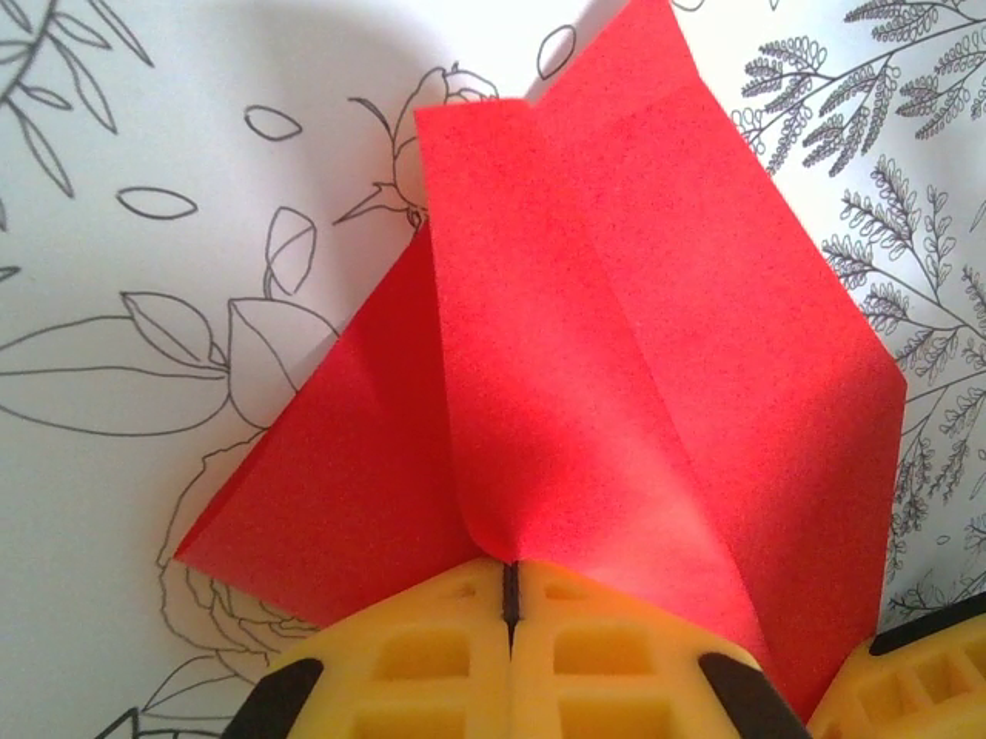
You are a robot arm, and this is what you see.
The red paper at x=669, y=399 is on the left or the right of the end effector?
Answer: Right.
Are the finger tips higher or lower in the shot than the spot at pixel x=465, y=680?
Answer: Higher.
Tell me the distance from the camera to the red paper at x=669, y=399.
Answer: 10.3 centimetres.
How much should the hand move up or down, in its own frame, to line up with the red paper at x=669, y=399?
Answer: 2.3 centimetres up.
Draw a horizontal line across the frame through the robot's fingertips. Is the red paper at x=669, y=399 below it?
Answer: No.
